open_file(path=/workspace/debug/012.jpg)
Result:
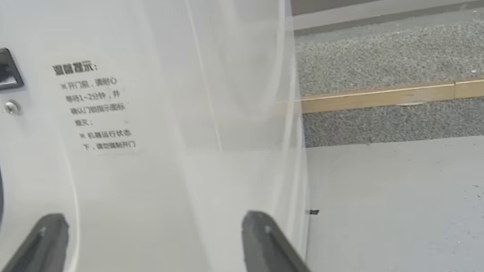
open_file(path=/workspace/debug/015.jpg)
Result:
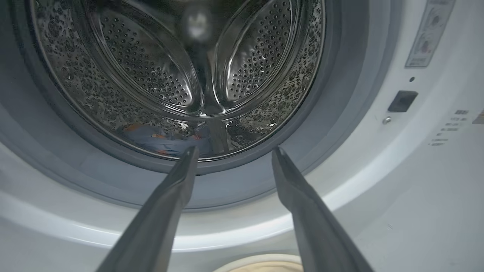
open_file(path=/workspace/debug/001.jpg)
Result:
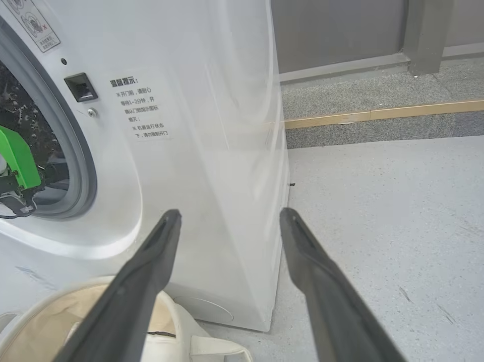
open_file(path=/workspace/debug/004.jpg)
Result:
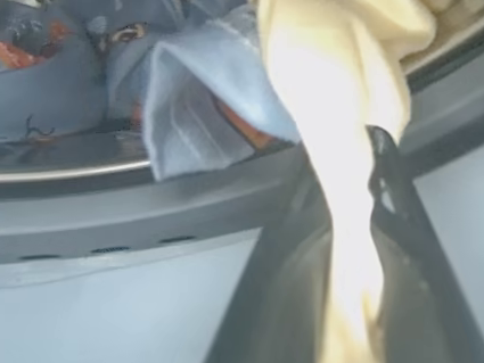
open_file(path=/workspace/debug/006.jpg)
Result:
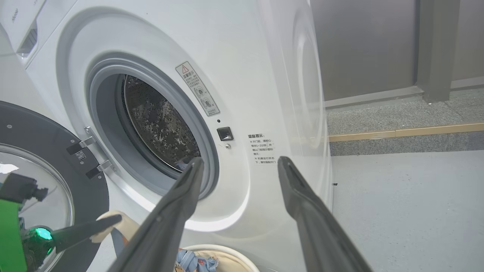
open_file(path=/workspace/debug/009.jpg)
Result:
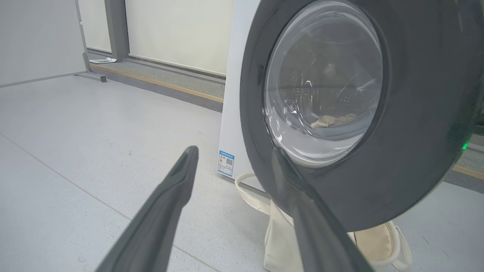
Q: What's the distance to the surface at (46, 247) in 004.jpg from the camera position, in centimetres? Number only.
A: 18.2
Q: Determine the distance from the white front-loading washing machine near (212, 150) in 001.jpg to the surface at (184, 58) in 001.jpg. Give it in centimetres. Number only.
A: 7.5
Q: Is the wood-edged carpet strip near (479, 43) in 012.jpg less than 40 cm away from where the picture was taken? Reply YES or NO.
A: NO
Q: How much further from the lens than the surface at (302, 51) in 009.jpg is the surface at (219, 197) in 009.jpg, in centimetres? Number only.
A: 23.1
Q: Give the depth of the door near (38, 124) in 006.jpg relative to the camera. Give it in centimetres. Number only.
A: 39.0
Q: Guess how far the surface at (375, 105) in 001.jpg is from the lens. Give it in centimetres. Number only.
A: 80.6
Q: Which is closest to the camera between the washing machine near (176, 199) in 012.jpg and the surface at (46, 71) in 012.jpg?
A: surface at (46, 71) in 012.jpg
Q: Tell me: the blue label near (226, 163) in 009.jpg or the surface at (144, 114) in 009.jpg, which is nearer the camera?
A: blue label near (226, 163) in 009.jpg
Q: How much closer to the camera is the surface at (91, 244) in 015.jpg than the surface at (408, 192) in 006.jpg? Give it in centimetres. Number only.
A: 37.5
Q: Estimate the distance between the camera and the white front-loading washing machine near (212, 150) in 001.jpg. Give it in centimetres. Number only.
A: 21.4
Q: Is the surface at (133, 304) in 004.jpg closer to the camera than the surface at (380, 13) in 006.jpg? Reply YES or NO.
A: YES
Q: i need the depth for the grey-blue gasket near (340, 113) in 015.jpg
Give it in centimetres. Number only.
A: 16.8
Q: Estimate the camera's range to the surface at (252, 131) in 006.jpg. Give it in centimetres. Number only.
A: 24.5
